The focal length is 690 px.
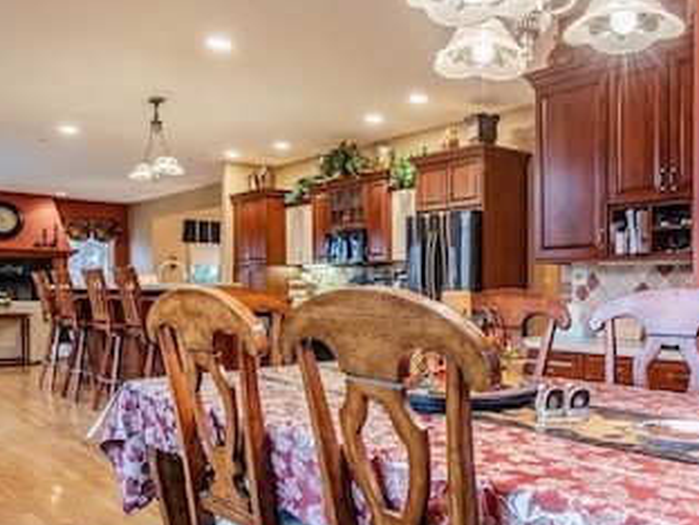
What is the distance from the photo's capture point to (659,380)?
9.61 feet

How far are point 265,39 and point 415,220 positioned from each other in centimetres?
194

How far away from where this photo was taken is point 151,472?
2.11m

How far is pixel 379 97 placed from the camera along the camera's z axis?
605 cm

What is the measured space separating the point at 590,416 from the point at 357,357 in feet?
2.33

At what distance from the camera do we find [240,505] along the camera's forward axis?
1645 millimetres

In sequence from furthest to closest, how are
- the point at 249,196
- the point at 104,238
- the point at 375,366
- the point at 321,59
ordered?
the point at 104,238, the point at 249,196, the point at 321,59, the point at 375,366

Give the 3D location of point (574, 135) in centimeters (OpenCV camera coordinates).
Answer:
(127, -72, 375)

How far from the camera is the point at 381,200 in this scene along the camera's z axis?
22.7ft

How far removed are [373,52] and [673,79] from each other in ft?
7.36

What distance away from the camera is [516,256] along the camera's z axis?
5.52 m

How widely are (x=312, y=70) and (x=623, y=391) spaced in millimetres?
4100

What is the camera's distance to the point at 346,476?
1.24m

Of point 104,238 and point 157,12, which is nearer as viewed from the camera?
point 157,12

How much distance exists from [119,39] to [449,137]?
99.0 inches

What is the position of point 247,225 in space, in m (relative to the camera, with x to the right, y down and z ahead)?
(-1.16, -0.43, 8.74)

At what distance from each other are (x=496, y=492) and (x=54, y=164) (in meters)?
10.3

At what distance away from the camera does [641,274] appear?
12.7 feet

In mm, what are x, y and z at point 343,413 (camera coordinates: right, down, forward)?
(-4, 247, 1134)

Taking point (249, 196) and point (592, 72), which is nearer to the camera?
point (592, 72)

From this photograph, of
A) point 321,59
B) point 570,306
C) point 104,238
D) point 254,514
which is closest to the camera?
point 254,514

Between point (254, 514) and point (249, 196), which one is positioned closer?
point (254, 514)

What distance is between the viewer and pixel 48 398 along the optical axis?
21.8ft
